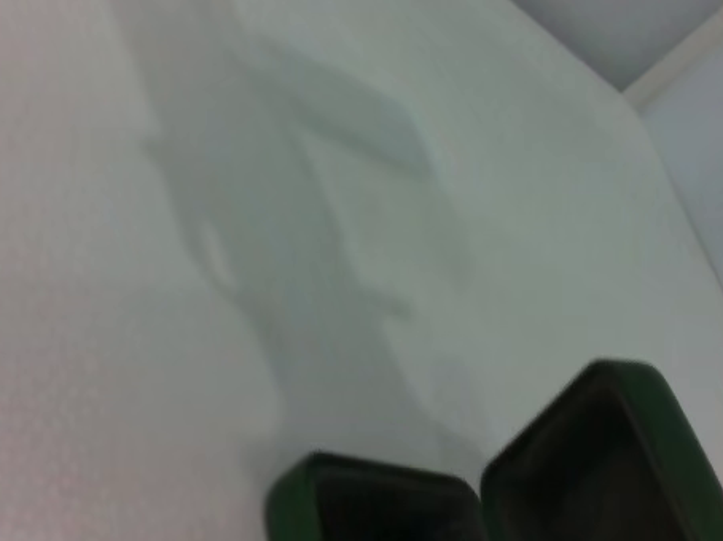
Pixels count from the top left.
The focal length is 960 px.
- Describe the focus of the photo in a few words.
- Soft and blurry
- Let me know whether the point at (378,532) is farther from the camera than 300mm.
- No
- Camera-to-pixel (607,221) range?
- ~484mm
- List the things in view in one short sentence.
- Two dark green gripper fingers with black insides are in front of a pale surface with a grey shadow on it.
- How far away from the viewer does pixel (46,35) sit?
- ~260mm
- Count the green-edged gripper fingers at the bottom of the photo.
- Two fingers
- How much farther from the camera is pixel (395,150) than pixel (319,331)?
- ~94mm
